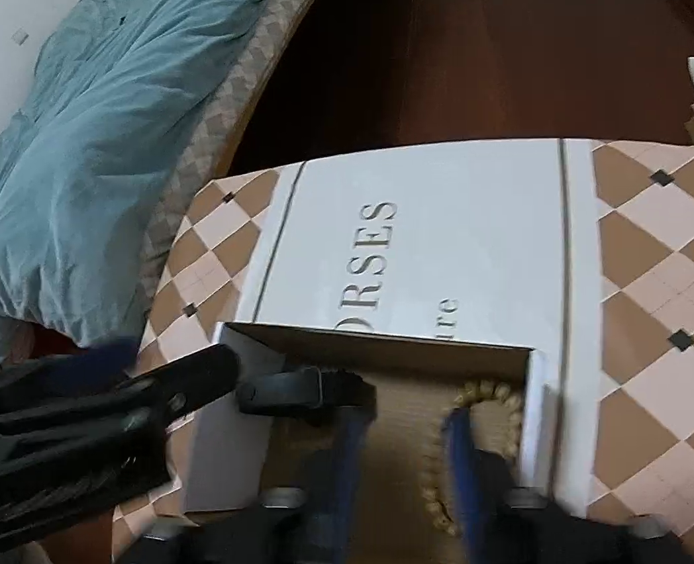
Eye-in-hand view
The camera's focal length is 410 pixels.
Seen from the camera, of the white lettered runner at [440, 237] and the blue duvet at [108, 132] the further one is the blue duvet.
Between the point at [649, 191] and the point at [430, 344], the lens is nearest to the point at [430, 344].
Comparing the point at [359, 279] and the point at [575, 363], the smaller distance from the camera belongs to the point at [575, 363].
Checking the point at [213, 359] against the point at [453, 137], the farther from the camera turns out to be the point at [453, 137].
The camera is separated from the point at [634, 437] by 6.8 inches.
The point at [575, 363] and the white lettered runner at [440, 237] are 4.9 inches apart.
